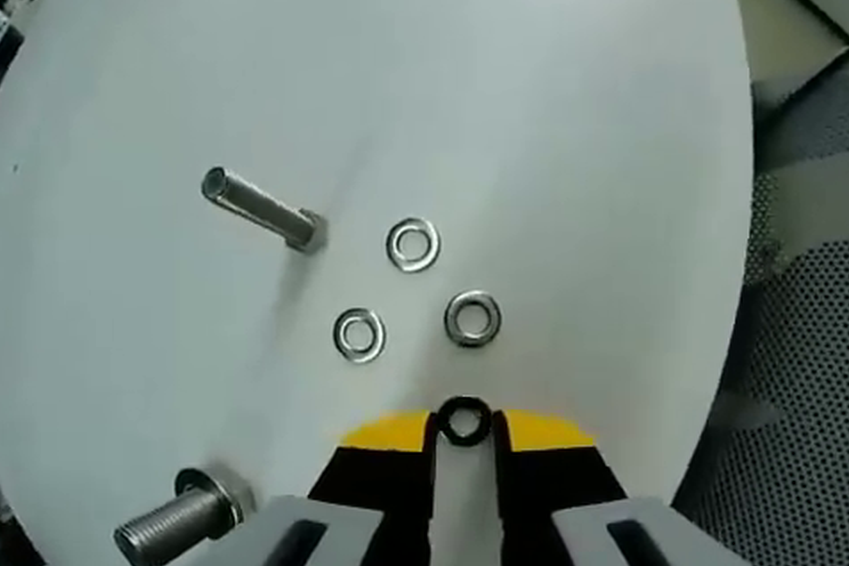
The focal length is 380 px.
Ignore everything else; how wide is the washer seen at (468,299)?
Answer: around 2.0 cm
